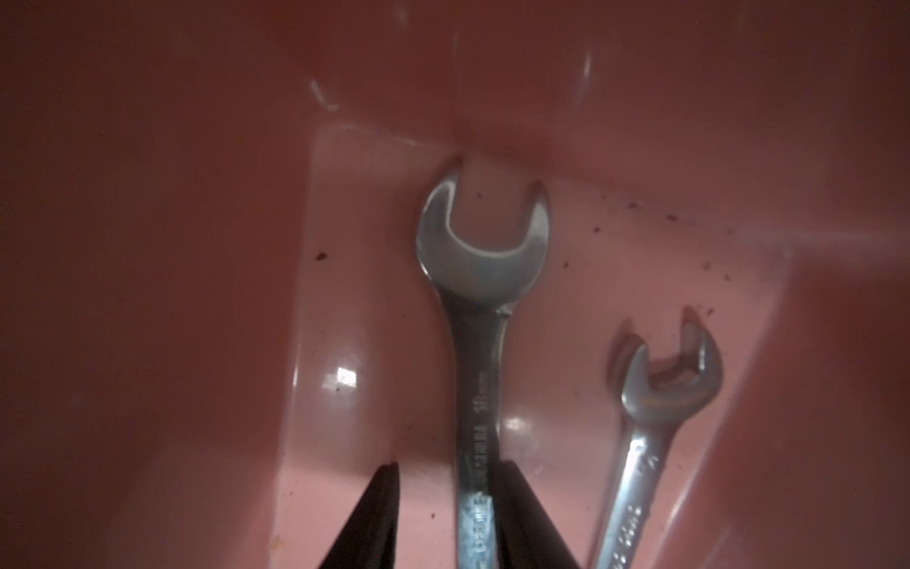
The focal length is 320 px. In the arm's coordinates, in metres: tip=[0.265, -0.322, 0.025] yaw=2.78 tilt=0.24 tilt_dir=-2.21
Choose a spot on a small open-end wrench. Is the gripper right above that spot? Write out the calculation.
Small open-end wrench: at (481, 281)
Going straight down, the gripper lands at: (449, 458)
Error right in the picture ~ 0.009 m
Error up in the picture ~ 0.053 m
Picture right, in the arm's axes = (cos(yaw), sin(yaw)) = (cos(2.78), sin(2.78)) = (-0.935, 0.354)
Picture up, in the arm's axes = (-sin(yaw), cos(yaw)) = (-0.354, -0.935)
Move = error right * picture right + error up * picture up = 0.009 * (-0.935, 0.354) + 0.053 * (-0.354, -0.935) = (-0.027, -0.046) m
New position = tip + move = (0.265, -0.322) + (-0.027, -0.046) = (0.238, -0.368) m
Length of the move = sqrt((-0.027)**2 + (-0.046)**2) = 0.053 m
Lined up (within 0.02 m)? 0.053 >= 0.02, so no
